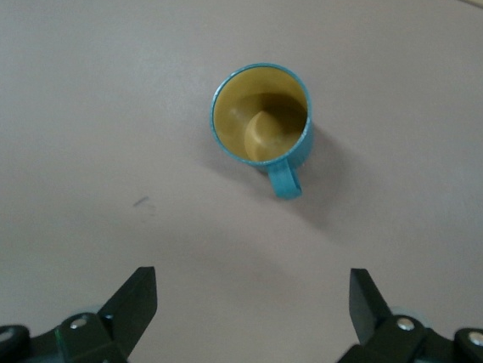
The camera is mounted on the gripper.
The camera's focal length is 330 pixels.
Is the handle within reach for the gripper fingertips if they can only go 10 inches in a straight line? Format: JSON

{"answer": true}

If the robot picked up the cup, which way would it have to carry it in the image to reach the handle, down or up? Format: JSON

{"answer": "down"}

